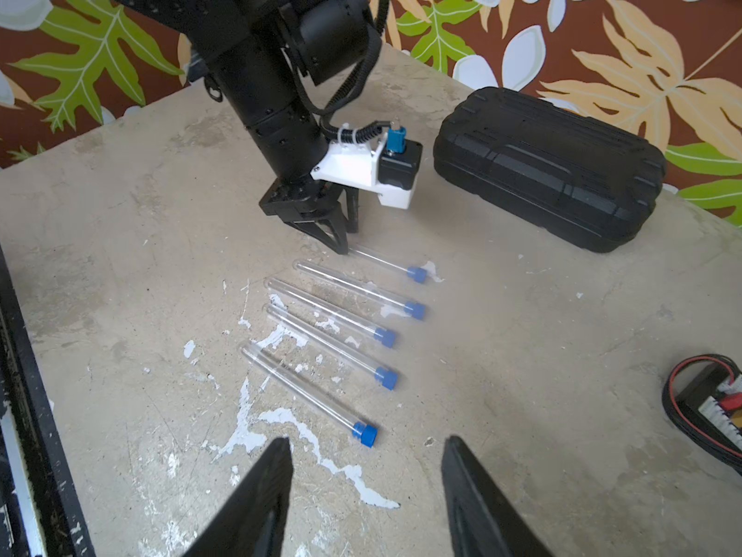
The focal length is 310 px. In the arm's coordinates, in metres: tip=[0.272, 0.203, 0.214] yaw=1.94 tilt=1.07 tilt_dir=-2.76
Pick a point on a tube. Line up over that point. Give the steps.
Tube: at (361, 430)
Where the gripper would land: (370, 488)
Offset right in the image ≈ -0.007 m
Offset up in the image ≈ 0.039 m
Image right, in the arm's axes = (cos(yaw), sin(yaw)) = (cos(1.94), sin(1.94)) = (-0.361, 0.933)
Image up, in the arm's axes = (-sin(yaw), cos(yaw)) = (-0.933, -0.361)
Move = offset right × image right + offset up × image up = -0.007 × (-0.361, 0.933) + 0.039 × (-0.933, -0.361) = (-0.034, -0.021) m
New position = tip + move = (0.272, 0.203) + (-0.034, -0.021) = (0.238, 0.182) m
Distance to move = √((-0.034)² + (-0.021)²) = 0.040 m
Lined up already (within 0.02 m)? 0.040 ≥ 0.02, so no
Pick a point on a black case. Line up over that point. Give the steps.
Black case: at (575, 175)
Where the gripper would land: (370, 488)
Offset right in the image ≈ 0.226 m
Offset up in the image ≈ 0.268 m
Image right, in the arm's axes = (cos(yaw), sin(yaw)) = (cos(1.94), sin(1.94)) = (-0.361, 0.933)
Image up, in the arm's axes = (-sin(yaw), cos(yaw)) = (-0.933, -0.361)
Move = offset right × image right + offset up × image up = 0.226 × (-0.361, 0.933) + 0.268 × (-0.933, -0.361) = (-0.332, 0.114) m
New position = tip + move = (0.272, 0.203) + (-0.332, 0.114) = (-0.060, 0.317) m
Distance to move = √((-0.332)² + 0.114²) = 0.351 m
Lined up already (within 0.02 m)? 0.351 ≥ 0.02, so no
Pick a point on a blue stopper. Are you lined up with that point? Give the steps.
Blue stopper: at (414, 308)
Where the gripper would land: (370, 488)
Offset right in the image ≈ 0.047 m
Offset up in the image ≈ 0.149 m
Image right, in the arm's axes = (cos(yaw), sin(yaw)) = (cos(1.94), sin(1.94)) = (-0.361, 0.933)
Image up, in the arm's axes = (-sin(yaw), cos(yaw)) = (-0.933, -0.361)
Move = offset right × image right + offset up × image up = 0.047 × (-0.361, 0.933) + 0.149 × (-0.933, -0.361) = (-0.156, -0.010) m
New position = tip + move = (0.272, 0.203) + (-0.156, -0.010) = (0.116, 0.193) m
Distance to move = √((-0.156)² + (-0.010)²) = 0.156 m
Lined up (within 0.02 m)? 0.156 ≥ 0.02, so no
